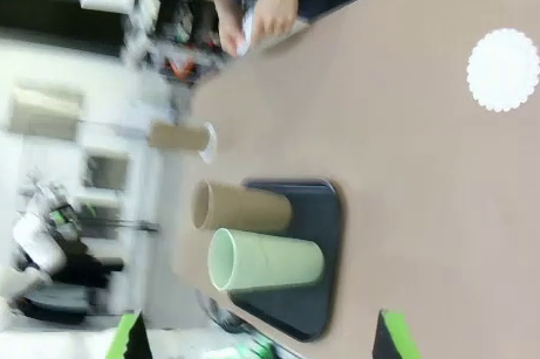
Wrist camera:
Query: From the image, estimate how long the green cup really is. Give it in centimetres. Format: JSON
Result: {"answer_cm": 17.7}
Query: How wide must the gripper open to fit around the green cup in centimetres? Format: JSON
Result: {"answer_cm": 7.6}
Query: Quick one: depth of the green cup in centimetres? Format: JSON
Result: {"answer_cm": 56.2}
